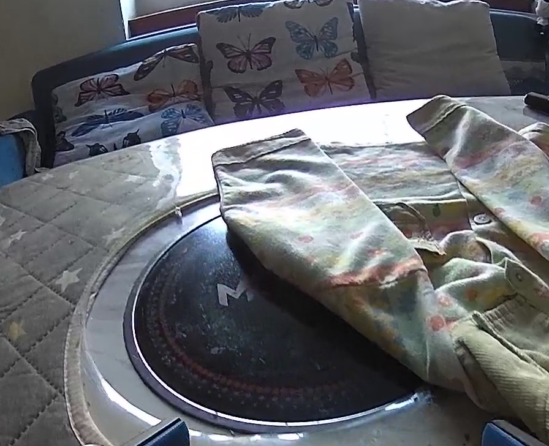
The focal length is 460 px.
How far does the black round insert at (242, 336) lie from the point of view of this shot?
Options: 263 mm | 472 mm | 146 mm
263 mm

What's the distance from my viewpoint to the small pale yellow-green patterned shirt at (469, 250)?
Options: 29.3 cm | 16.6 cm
29.3 cm

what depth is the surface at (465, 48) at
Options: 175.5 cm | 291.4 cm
175.5 cm

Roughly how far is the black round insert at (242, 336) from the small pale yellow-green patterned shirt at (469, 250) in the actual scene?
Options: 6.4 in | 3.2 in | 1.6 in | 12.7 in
6.4 in

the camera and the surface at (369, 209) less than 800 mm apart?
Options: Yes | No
Yes

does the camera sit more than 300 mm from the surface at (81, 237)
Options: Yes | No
Yes

